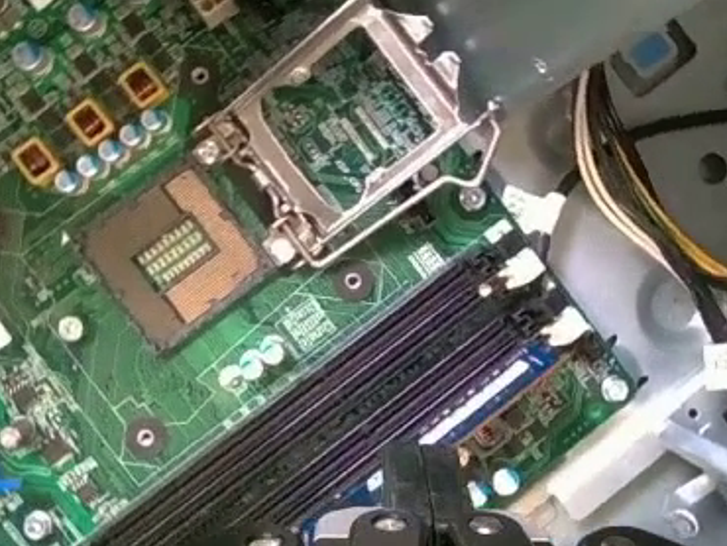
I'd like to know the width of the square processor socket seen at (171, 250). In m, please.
Approx. 0.039 m
